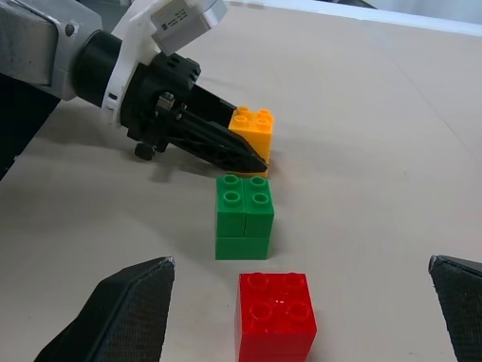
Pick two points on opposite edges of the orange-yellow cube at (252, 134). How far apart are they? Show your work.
Real size ≈ 2.7 cm
Opposite edges: (234, 132), (271, 136)
Apparent size = √((271 − 234)² + (136 − 132)²) = 37 px
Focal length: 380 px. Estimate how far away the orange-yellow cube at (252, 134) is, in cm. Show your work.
Depth = focal length × real size ÷ apparent size = 380 × 2.7 ÷ 37 = 27.7 cm
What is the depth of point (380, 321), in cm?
20.2
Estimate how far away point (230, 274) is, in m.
0.217
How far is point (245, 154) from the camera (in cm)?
26.5
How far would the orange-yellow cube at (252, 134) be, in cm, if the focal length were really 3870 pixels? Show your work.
Depth = focal length × real size ÷ apparent size = 3870 × 2.7 ÷ 37 = 282.4 cm
